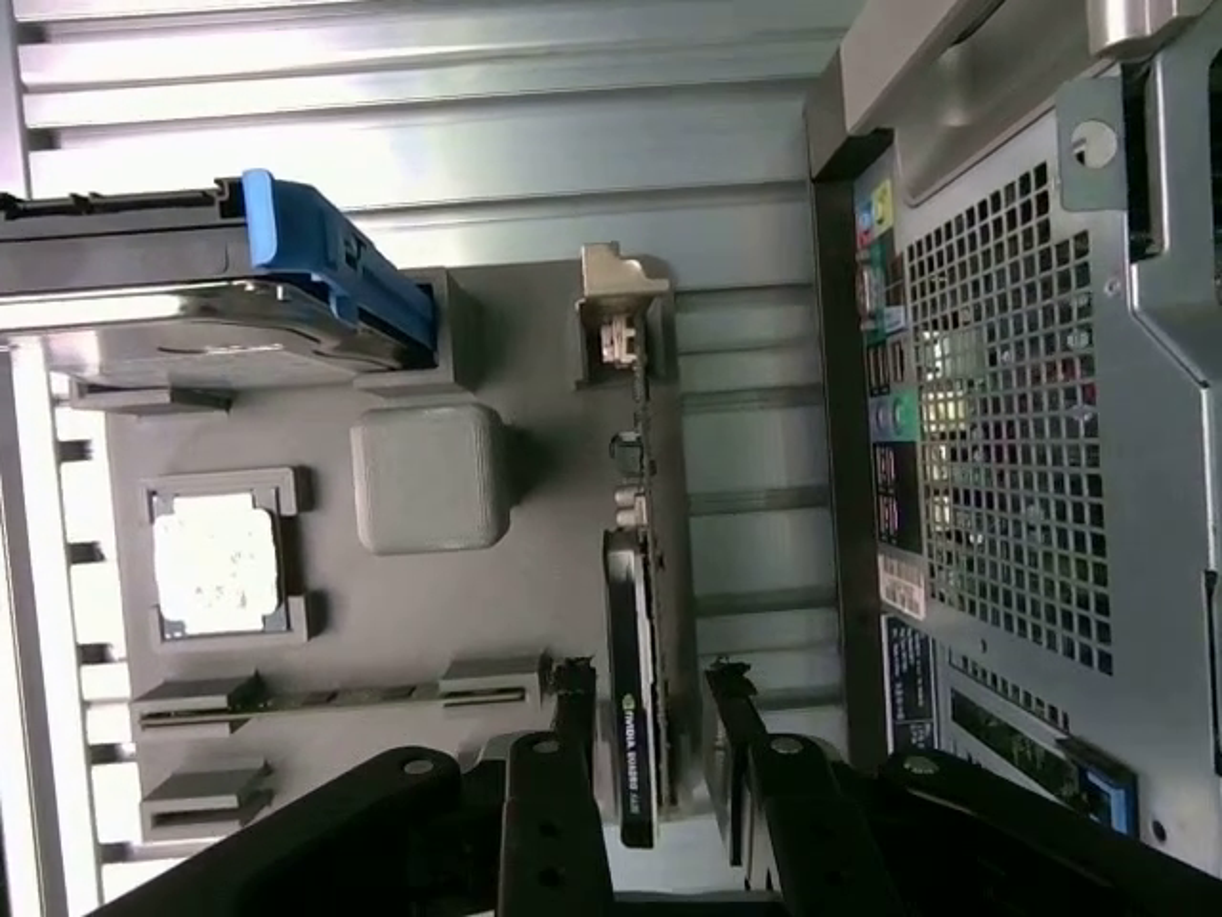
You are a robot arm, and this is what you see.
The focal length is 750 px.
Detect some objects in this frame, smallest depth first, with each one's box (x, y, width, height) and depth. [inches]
1. gray rounded square block: [351, 405, 163, 151], 5.7 in
2. silver CPU chip: [155, 493, 131, 145], 10.6 in
3. gray component tray: [107, 260, 592, 546], 11.3 in

